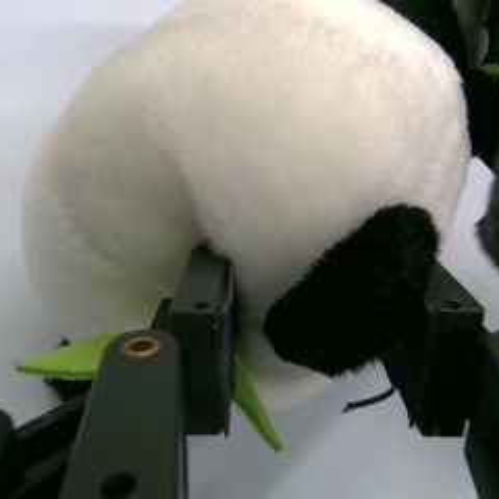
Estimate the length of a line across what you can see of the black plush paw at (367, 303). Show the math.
Actual size ~ 2.1 cm
Edge pixels: (327, 250), (396, 341)
Size in pixels = sqrt((396 - 327)**2 + (341 - 250)**2) = 114 px
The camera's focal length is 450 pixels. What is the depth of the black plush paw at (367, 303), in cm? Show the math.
Distance from the camera = focal length * actual size / size in pixels = 450 * 2.1 / 114 = 8.3 cm
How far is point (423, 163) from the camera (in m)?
0.09
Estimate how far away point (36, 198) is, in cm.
11.0
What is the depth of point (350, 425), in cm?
19.9
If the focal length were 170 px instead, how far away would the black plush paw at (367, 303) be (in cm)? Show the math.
Distance from the camera = focal length * actual size / size in pixels = 170 * 2.1 / 114 = 3.1 cm
